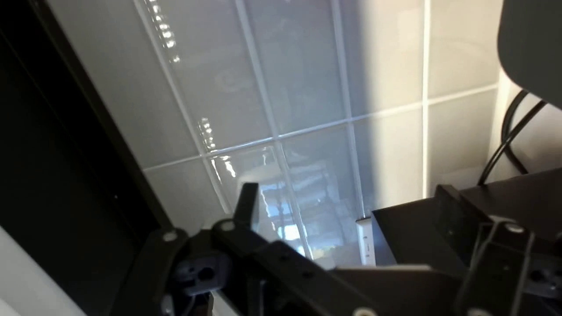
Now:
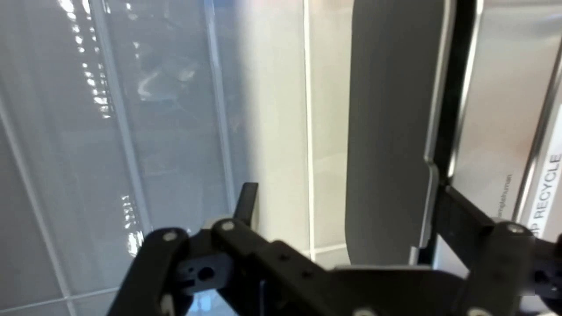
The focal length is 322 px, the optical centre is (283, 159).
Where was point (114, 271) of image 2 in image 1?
[238, 130]
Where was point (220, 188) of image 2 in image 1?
[328, 36]
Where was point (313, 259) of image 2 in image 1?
[426, 111]
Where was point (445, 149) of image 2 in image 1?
out of view
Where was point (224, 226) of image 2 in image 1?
on the gripper
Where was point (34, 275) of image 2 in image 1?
[175, 135]
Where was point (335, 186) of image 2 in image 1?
[454, 22]
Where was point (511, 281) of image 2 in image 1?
on the gripper
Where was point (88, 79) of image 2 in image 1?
out of view
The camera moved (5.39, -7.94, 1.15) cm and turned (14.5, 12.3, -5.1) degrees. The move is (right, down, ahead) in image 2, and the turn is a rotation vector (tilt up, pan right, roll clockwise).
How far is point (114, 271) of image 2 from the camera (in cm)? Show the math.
Match in image 1: (238, 130)
Lens distortion: small
Corrected for the turn = (238, 130) rotated by (-14.5, -12.3, 5.1) degrees = (162, 205)
Disparity in y = 205 - 271 = -66 px
Pixels from centre = 205 - 159 = 46 px
Depth = (focal length * move down - pixels from centre * move ahead) / disparity = (322 * (-7.94) - 46 * 1.15) / (-66) = (-2556.68 - 52.9) / (-66) = -2609.58 / (-66) = 39.5 cm
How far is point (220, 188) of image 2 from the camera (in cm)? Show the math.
Match in image 1: (328, 36)
Lens distortion: small
Corrected for the turn = (328, 36) rotated by (-14.5, -12.3, 5.1) degrees = (264, 125)
Disparity in y = 125 - 188 = -63 px
Pixels from centre = 125 - 159 = -34 px
Depth = (focal length * move down - pixels from centre * move ahead) / disparity = (322 * (-7.94) - (-34) * 1.15) / (-63) = (-2556.68 - (-39.1)) / (-63) = -2517.58 / (-63) = 40.0 cm
